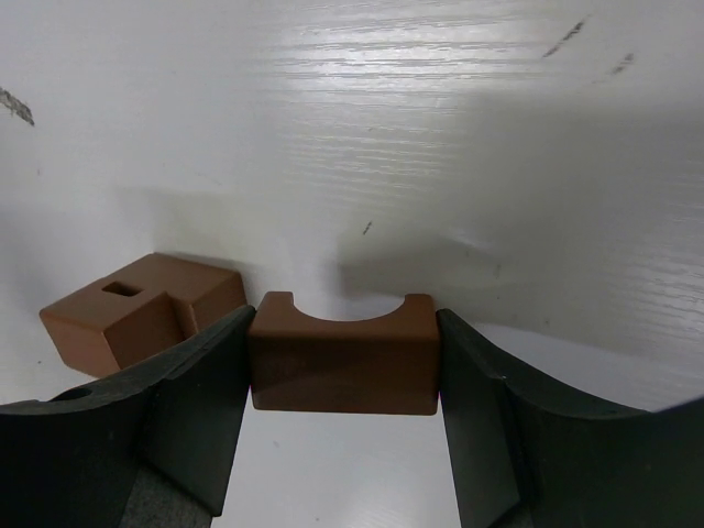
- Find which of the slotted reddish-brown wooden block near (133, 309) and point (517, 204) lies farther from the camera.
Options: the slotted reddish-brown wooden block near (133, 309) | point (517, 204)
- the slotted reddish-brown wooden block near (133, 309)
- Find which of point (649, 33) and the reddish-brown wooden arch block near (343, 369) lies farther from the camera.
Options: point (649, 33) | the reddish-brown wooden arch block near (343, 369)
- the reddish-brown wooden arch block near (343, 369)
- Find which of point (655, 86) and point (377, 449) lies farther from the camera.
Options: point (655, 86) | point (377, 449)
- point (377, 449)
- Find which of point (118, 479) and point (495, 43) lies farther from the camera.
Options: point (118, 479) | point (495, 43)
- point (495, 43)
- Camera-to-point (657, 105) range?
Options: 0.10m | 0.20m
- 0.10m
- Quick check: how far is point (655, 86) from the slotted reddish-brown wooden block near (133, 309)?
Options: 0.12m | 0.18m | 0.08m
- 0.18m
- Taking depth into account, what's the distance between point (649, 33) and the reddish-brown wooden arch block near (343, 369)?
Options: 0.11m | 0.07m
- 0.11m
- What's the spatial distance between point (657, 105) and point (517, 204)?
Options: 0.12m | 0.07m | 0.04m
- 0.04m
